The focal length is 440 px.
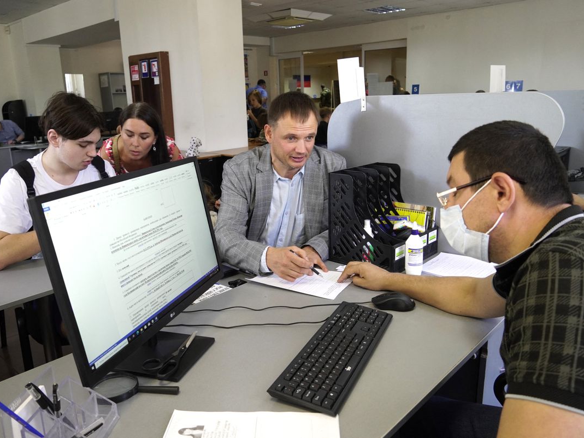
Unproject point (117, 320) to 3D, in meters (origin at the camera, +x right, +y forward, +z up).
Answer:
(-0.35, 0.87, -0.20)

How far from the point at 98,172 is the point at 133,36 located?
13.8 feet

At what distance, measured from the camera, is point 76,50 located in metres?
9.69

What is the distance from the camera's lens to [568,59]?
7517 mm

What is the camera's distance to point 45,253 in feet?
2.34

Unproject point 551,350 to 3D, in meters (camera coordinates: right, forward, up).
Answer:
(0.39, 0.67, -0.20)

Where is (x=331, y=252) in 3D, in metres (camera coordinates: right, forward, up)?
(0.16, 1.76, -0.13)

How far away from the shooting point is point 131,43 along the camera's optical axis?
5.65 meters

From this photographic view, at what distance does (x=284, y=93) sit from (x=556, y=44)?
7.62 m

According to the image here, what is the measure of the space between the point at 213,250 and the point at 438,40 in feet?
29.6

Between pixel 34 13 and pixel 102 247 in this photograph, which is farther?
pixel 34 13

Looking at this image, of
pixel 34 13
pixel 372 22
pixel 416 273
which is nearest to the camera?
pixel 416 273

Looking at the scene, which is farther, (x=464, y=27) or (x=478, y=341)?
(x=464, y=27)

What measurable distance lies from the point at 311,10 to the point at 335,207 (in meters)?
7.11

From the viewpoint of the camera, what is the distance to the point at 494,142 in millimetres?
967

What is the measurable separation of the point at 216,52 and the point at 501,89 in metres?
3.39

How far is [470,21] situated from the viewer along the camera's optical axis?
8.44 m

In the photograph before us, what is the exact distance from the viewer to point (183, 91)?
516 cm

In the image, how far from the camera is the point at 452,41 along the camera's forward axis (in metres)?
8.72

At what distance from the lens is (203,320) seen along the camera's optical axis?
1266 mm

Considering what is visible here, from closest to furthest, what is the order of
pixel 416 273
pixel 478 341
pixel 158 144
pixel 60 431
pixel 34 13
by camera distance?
pixel 60 431, pixel 478 341, pixel 416 273, pixel 158 144, pixel 34 13

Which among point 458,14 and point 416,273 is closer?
point 416,273

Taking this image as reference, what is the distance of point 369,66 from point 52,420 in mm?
10432
